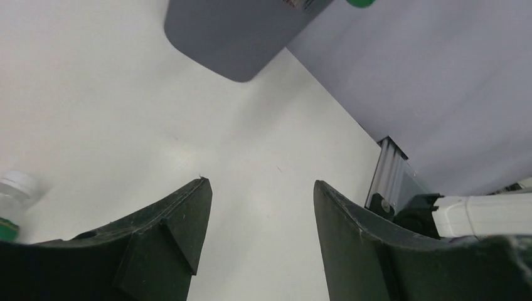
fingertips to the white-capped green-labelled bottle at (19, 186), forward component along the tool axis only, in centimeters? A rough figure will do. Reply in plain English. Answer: 6 cm.
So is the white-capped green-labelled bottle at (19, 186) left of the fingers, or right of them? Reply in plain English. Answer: Left, judging by the image.
